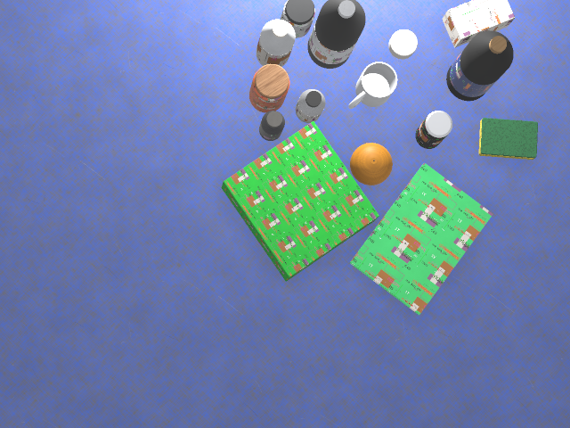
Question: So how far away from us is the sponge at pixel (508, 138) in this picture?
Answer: 3.51 m

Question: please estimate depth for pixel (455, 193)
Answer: 3.49 m

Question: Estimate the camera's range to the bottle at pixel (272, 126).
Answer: 3.38 m

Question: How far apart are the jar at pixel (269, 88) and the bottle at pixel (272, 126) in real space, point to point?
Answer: 0.07 m

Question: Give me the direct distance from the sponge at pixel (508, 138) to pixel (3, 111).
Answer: 1.00 m

